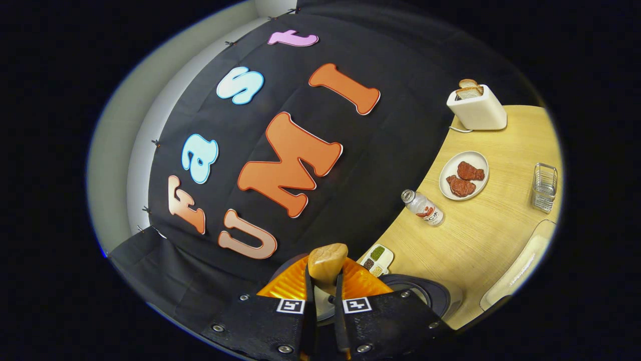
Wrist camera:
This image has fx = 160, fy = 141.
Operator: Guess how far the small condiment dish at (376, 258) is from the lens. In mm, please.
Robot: Around 565 mm.
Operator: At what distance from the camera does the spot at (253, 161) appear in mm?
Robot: Close to 575 mm.
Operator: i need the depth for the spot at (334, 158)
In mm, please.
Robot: I'd say 596 mm.
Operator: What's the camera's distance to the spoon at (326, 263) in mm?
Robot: It's 96 mm away.
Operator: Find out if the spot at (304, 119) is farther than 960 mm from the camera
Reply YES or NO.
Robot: NO
